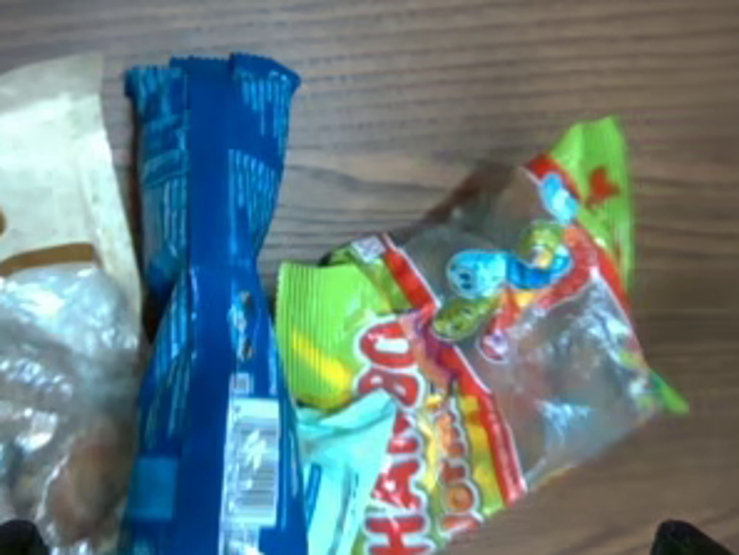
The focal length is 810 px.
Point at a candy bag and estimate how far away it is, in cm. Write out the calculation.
Location: (461, 314)
Opposite edges: (417, 226), (538, 483)
Size in the image = √((538 - 417)² + (483 - 226)²) = 284 px
Real size ≈ 10.4 cm
Depth = focal length · real size / size in the image = 810 · 10.4 / 284 = 29.7 cm
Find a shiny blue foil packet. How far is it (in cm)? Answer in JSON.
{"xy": [212, 526], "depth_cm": 22.8}
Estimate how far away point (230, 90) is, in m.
0.27
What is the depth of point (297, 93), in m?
0.31
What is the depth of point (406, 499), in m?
0.30
